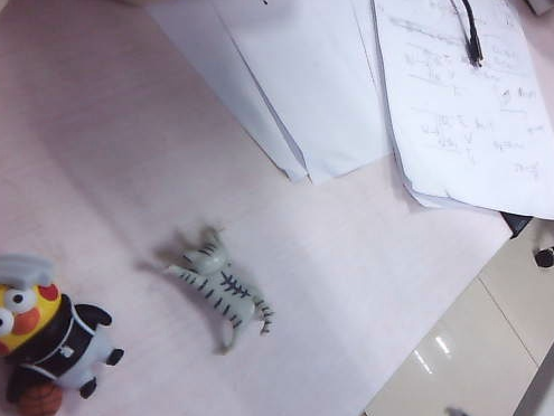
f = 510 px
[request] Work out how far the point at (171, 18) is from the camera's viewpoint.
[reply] I'd say 0.305 m.
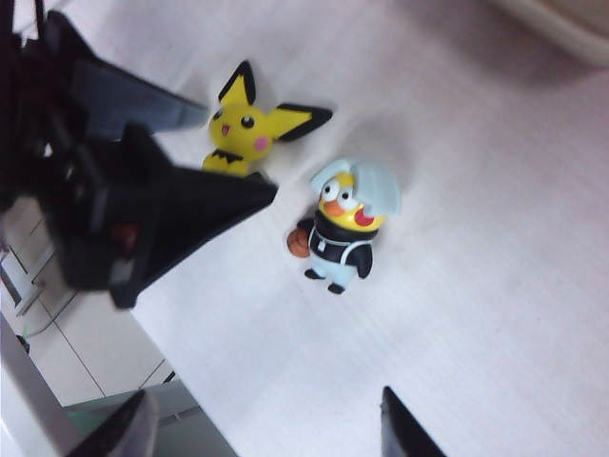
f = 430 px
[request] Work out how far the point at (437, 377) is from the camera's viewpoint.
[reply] I'd say 0.199 m.
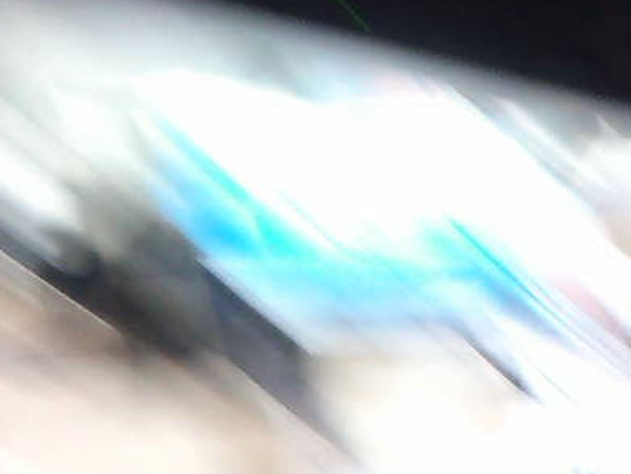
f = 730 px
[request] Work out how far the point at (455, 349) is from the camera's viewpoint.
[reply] I'd say 0.577 m.
